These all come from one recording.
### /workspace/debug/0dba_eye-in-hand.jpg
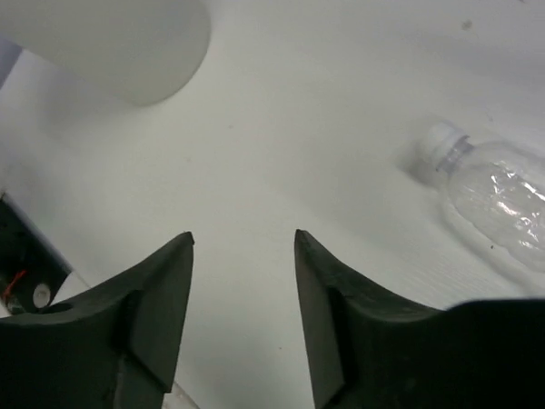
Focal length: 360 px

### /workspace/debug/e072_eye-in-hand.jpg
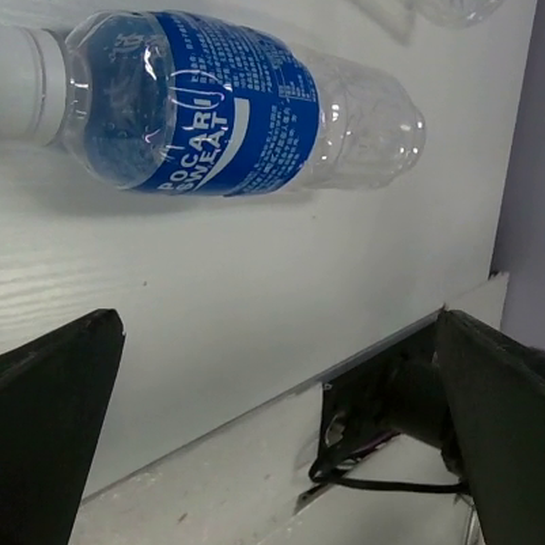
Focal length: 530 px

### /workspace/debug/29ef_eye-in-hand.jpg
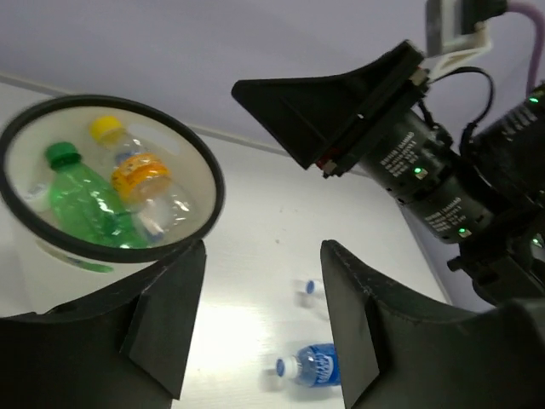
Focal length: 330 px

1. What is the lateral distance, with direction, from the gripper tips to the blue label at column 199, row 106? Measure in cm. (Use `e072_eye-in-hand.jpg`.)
Left: 2.3cm
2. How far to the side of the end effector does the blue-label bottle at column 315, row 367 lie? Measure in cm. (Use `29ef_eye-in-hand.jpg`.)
Right: 6.6cm
